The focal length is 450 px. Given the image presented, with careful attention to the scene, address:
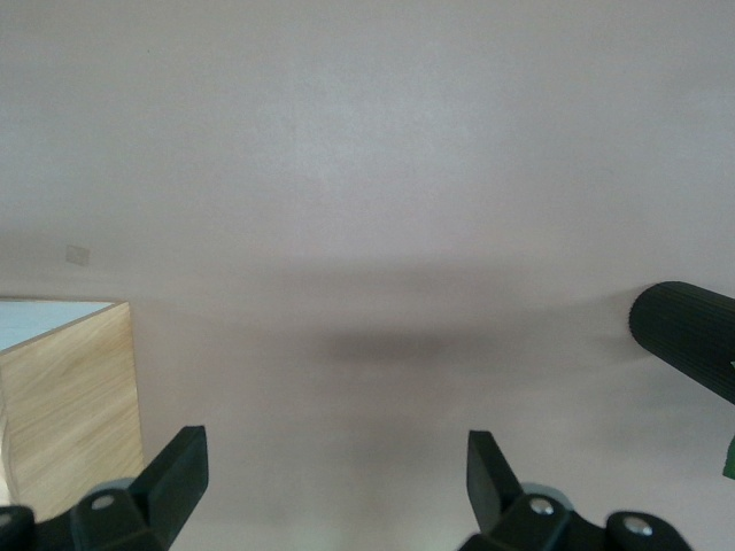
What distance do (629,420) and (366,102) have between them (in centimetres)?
51.2

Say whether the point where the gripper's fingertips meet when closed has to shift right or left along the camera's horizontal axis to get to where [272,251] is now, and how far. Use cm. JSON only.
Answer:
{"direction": "left", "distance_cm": 10.7}

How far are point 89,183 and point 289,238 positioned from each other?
24.9cm

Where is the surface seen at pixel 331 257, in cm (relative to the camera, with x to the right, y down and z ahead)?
(-4.7, -2.3, 53.4)

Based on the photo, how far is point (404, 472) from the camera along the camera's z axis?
0.589 meters

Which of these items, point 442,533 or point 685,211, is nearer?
point 685,211

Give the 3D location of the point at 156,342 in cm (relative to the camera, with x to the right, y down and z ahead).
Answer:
(-27.2, 8.3, 56.3)

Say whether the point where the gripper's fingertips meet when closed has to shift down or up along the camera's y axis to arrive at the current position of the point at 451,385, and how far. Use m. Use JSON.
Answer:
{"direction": "down", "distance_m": 0.077}

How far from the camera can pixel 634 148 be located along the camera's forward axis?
49.9 cm

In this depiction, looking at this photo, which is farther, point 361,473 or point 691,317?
point 361,473

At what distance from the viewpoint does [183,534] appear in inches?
24.45

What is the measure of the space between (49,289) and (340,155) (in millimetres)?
402

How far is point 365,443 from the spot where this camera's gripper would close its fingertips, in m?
0.448

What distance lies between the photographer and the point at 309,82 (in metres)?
0.496

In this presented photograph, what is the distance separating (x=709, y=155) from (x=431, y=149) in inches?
12.37

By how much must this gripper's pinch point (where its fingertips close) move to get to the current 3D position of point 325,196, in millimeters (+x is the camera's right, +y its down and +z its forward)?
(-42, -154, 356)

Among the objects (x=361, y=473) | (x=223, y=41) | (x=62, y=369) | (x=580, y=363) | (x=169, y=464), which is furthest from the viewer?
(x=361, y=473)

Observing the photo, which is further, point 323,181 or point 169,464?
point 323,181

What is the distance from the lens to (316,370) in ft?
1.849

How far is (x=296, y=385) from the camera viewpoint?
1.865 feet

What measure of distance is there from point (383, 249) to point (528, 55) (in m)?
0.268

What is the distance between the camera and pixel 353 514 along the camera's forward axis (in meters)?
0.606

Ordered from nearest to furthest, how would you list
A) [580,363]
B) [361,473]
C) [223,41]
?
[223,41], [580,363], [361,473]

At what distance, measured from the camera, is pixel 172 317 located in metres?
0.555

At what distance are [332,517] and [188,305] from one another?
1.137 ft

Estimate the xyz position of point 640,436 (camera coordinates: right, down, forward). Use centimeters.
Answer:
(34.8, 20.6, 56.9)

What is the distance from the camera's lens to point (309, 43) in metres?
0.488
